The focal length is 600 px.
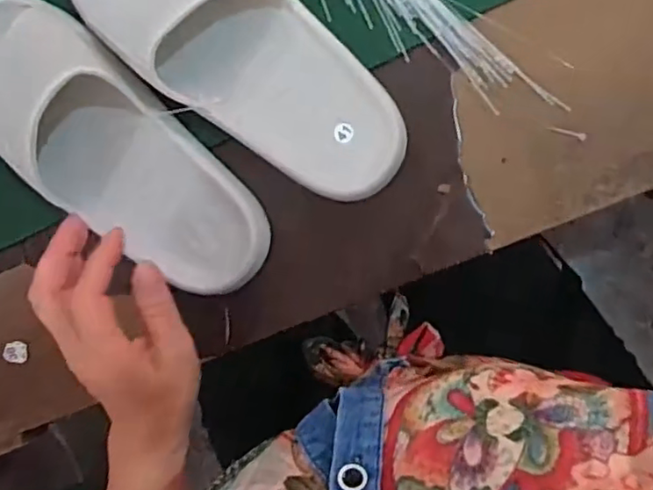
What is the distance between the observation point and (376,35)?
0.40 metres

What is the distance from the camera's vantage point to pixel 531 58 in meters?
0.38

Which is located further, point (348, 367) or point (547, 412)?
point (348, 367)

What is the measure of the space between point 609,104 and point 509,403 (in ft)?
0.70

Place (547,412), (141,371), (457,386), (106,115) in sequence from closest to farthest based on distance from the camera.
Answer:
(547,412) → (457,386) → (141,371) → (106,115)

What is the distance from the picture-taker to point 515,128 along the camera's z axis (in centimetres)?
38.6

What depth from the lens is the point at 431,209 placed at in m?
0.40

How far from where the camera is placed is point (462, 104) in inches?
15.38

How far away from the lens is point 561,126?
380 millimetres

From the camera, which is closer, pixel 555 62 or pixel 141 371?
pixel 141 371

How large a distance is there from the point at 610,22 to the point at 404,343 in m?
0.25

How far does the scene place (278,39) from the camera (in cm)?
38.8

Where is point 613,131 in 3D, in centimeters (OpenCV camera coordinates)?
(17.9, -7.1, 37.5)

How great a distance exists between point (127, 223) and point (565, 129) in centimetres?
29.6

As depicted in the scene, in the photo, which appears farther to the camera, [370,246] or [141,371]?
[370,246]

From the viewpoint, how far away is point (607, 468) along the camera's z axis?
236 mm

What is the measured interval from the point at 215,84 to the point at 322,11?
0.09m

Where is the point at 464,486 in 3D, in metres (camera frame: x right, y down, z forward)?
(0.057, 0.099, 0.253)

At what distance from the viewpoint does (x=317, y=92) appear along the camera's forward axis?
0.39 metres

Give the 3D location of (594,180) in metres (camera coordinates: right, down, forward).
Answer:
(0.169, -0.041, 0.380)

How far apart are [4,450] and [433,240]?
36.7 cm

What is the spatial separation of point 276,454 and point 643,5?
0.33m

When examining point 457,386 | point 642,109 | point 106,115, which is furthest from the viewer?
point 106,115
